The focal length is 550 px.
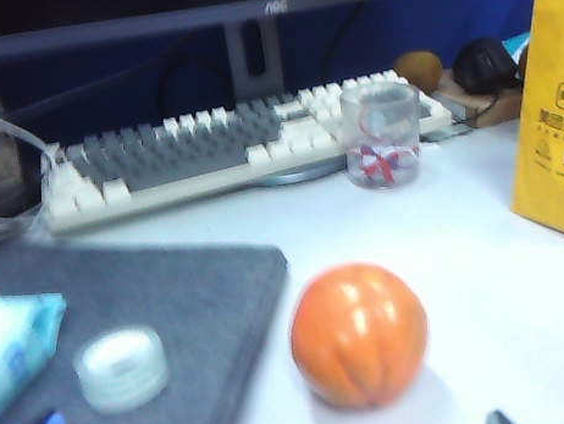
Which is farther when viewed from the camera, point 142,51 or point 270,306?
point 142,51

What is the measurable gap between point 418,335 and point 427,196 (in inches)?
10.49

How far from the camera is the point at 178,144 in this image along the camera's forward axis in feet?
2.02

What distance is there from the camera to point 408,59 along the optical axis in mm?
726

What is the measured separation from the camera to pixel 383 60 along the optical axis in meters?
0.78

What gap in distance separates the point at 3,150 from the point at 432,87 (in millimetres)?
514

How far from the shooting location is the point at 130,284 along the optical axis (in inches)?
16.76

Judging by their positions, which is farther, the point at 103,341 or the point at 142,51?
the point at 142,51

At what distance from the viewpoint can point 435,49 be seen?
80.2cm

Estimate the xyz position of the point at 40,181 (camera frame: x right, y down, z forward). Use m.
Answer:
(-0.250, -0.032, 0.600)

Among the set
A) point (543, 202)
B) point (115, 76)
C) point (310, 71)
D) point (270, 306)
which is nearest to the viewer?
point (270, 306)

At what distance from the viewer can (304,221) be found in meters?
0.52

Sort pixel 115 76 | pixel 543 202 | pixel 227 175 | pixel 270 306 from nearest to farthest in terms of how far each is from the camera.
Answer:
pixel 270 306, pixel 543 202, pixel 227 175, pixel 115 76

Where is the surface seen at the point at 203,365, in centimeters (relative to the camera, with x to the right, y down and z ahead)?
(-4.6, 9.0, 33.4)

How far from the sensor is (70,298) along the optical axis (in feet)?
1.38

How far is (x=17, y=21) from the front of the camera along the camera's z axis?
1.641 ft

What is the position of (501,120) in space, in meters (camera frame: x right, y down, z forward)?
(0.275, -0.115, 0.677)

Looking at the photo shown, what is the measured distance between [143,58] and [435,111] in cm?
35.7

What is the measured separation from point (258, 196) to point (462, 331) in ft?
0.93

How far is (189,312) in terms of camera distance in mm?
383

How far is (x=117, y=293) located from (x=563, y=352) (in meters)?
0.30

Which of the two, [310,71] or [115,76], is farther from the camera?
[310,71]

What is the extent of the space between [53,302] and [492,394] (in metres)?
0.28
